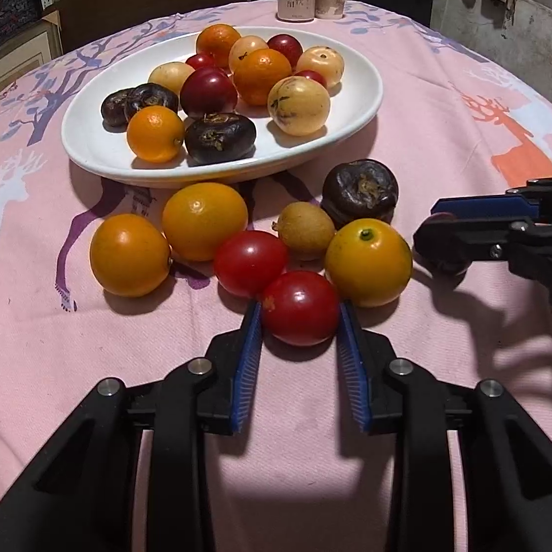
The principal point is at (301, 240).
(1) Camera-frame coordinates of the paper cup (x forward, y left, z up), in meters?
Solution: 0.428, -0.058, 0.414
(2) Assuming the axes x forward, y left, z up, what is the location of the yellow-orange citrus in meters relative to the camera?
Solution: 0.111, -0.026, -0.010
